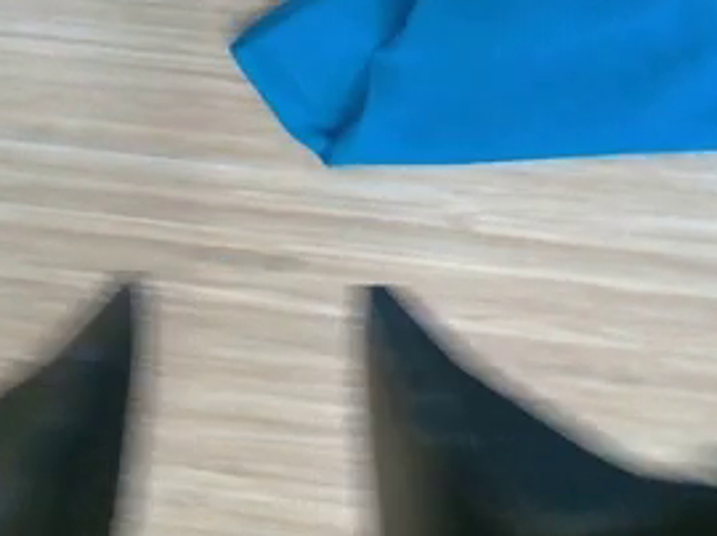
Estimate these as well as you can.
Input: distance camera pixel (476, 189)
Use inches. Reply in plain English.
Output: Pixel (476, 189) is at a depth of 9.7 inches.
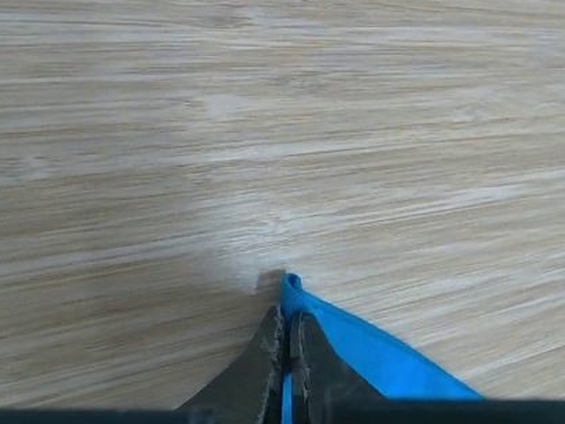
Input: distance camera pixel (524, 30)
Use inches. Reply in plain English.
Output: Pixel (524, 30) is at a depth of 7.4 inches.
